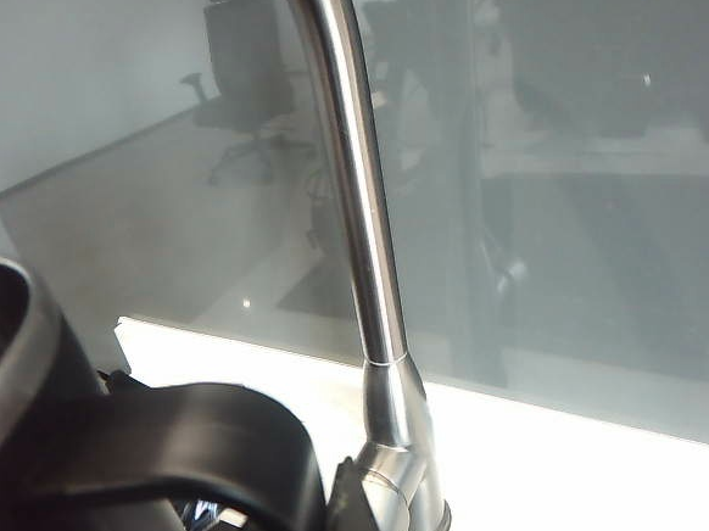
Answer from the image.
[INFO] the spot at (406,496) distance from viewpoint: 302 millimeters
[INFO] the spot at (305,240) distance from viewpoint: 393 millimeters
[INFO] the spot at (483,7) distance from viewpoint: 265 millimeters
